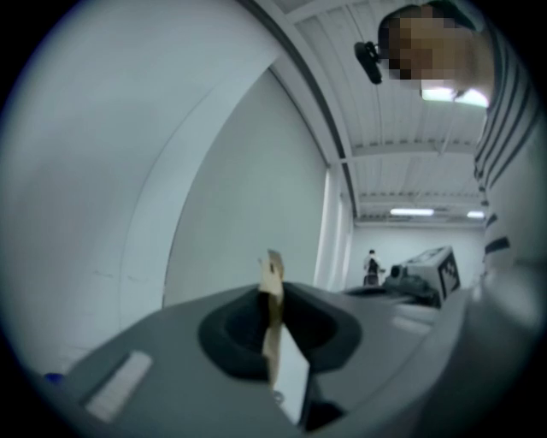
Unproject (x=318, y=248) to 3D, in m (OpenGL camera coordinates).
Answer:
(0.527, -0.359, -1.503)

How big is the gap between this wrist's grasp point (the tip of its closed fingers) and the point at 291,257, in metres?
0.886

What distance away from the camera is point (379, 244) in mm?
3366

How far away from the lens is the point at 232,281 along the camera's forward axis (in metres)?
0.526

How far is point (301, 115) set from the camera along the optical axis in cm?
113.1

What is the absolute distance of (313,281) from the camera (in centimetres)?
140.7

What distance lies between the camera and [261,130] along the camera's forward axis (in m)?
0.681

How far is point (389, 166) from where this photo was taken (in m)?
1.766

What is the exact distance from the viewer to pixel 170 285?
322 mm

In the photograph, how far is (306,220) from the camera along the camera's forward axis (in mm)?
1184

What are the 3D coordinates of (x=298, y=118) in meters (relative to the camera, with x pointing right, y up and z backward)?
(0.239, 1.017, -1.099)

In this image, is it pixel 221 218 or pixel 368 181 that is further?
pixel 368 181

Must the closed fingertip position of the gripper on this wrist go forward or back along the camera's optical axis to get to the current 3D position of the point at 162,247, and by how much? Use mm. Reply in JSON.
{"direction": "forward", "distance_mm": 100}

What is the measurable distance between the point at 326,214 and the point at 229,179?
4.663 ft

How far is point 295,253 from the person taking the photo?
1003 mm

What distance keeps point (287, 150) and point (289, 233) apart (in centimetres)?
62.7

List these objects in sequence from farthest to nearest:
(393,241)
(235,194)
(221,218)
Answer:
1. (393,241)
2. (235,194)
3. (221,218)

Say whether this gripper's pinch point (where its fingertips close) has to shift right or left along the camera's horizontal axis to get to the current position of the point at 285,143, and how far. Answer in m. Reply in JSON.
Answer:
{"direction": "right", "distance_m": 0.067}

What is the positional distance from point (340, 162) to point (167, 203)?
7.158 feet

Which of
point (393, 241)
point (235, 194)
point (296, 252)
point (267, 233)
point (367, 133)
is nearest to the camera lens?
point (235, 194)

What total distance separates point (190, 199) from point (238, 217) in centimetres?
22.2

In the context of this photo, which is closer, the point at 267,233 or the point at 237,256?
the point at 237,256

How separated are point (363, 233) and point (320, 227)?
3232mm

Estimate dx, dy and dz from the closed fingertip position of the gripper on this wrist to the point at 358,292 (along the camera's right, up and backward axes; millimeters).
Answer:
(119, -59, -50)

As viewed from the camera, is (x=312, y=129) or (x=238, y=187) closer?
(x=238, y=187)

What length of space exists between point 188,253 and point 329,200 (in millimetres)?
1690

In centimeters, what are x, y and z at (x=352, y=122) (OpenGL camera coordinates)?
(102.9, 128.1, -132.5)
